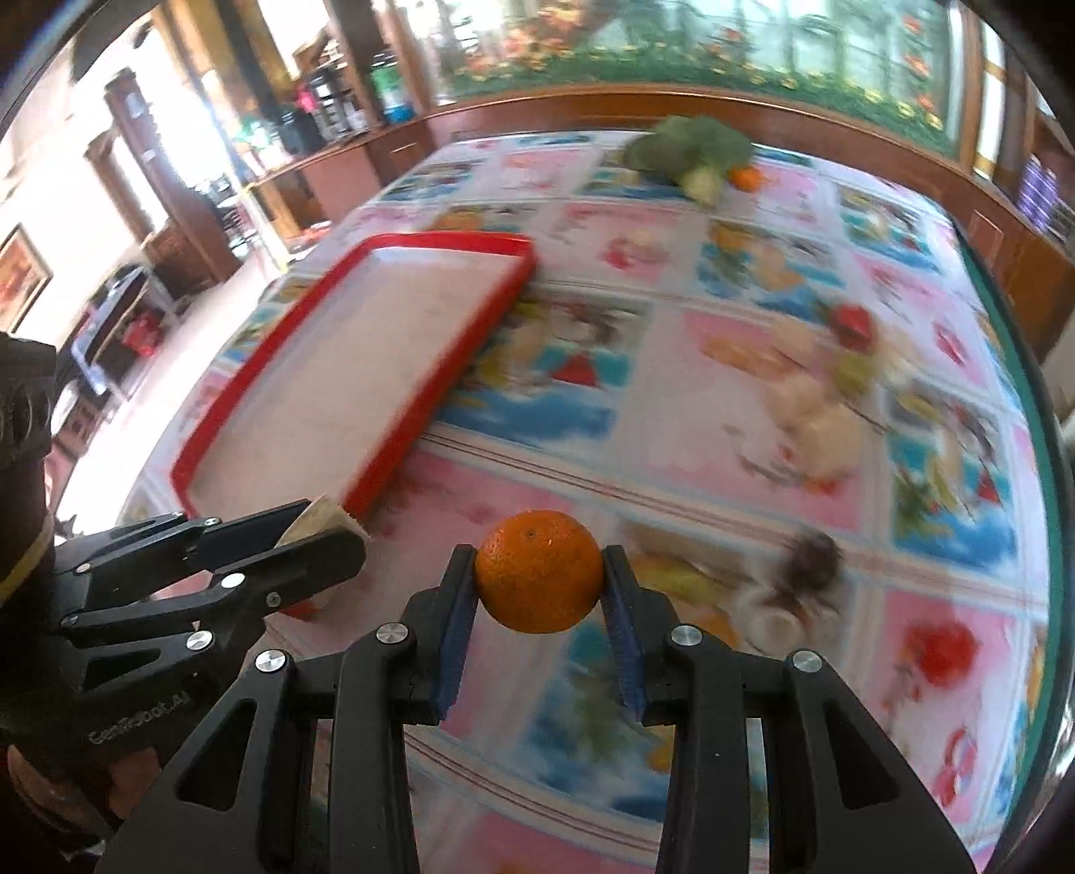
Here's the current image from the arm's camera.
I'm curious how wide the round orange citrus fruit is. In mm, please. ~35mm.
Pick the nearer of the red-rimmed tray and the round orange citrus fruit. The round orange citrus fruit.
